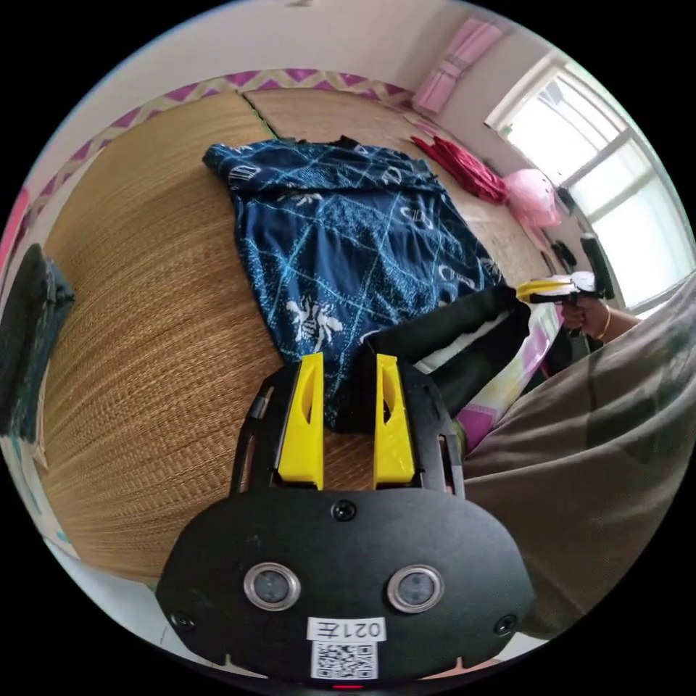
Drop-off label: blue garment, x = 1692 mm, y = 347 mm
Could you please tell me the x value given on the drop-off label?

The x value on the label is 1692 mm.

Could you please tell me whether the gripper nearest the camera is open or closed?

It is open.

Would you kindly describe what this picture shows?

A fisheye view shows a black gripper with yellow fingers in front of a dark blue patterned garment spread on a woven straw-like surface, with a person and a bright window on the right.

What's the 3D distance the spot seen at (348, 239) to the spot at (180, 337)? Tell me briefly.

Around 265 mm.

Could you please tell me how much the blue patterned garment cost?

Sorry, the photo can't tell me.

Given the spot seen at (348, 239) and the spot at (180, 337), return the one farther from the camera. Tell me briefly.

The spot seen at (348, 239), I'd say.

